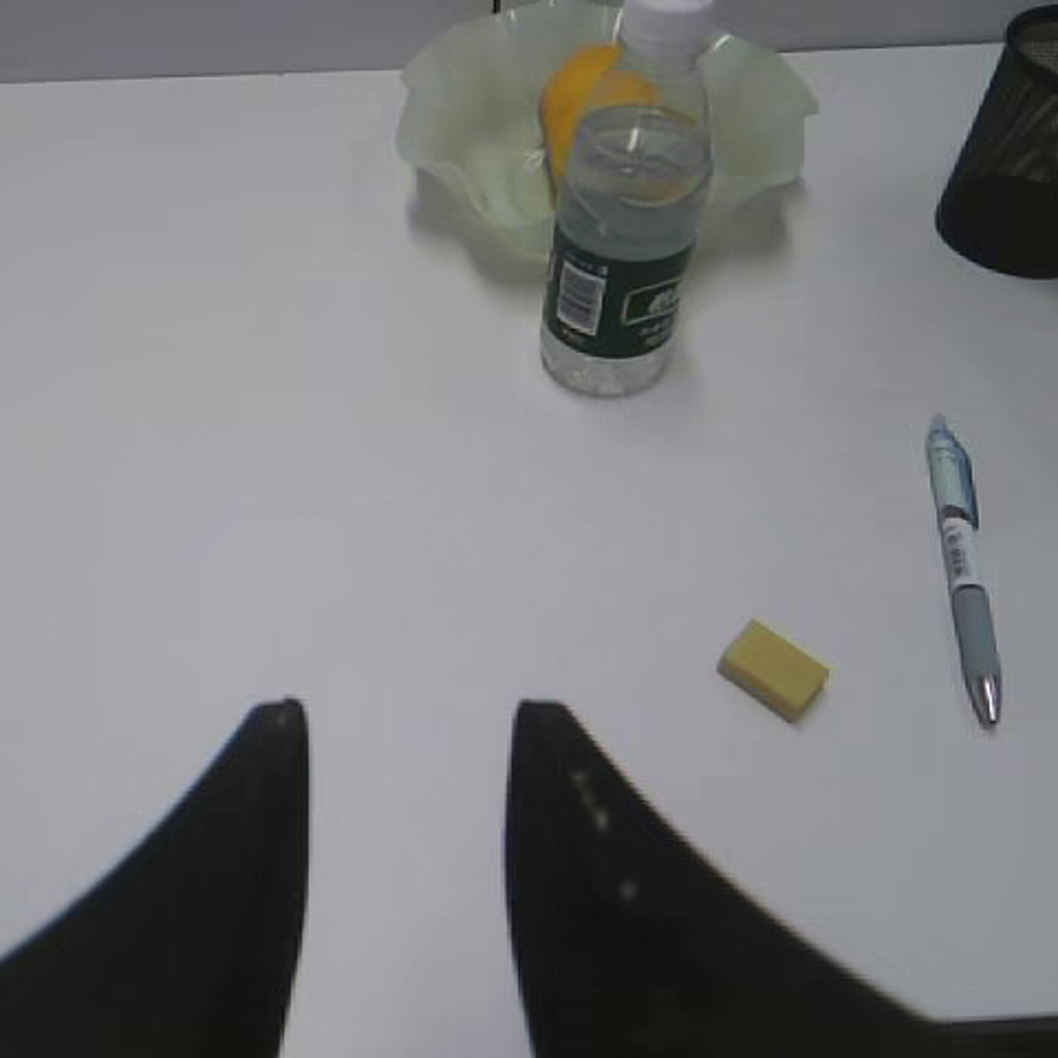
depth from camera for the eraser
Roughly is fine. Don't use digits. thirty-nine centimetres
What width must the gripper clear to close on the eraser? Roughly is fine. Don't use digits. two centimetres
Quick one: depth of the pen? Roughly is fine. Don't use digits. forty-one centimetres
